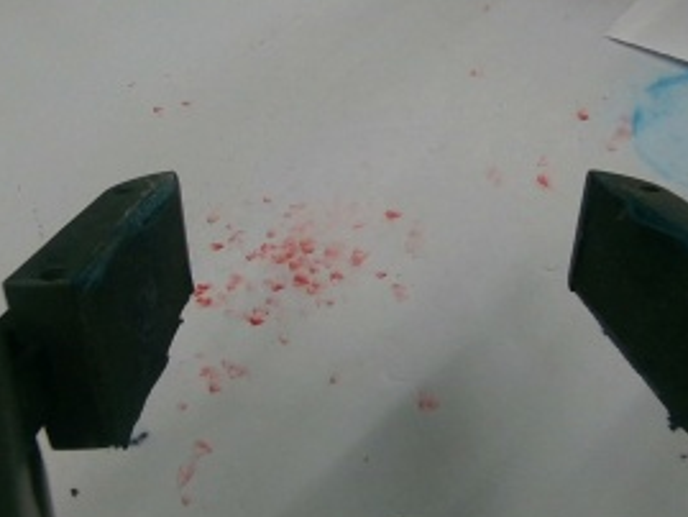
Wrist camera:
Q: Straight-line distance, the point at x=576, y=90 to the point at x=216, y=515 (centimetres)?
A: 16
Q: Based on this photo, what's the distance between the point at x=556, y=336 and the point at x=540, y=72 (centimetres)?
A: 10
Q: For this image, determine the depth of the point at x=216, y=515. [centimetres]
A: 13
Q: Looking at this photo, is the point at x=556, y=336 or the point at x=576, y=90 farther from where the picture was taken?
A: point at x=576, y=90
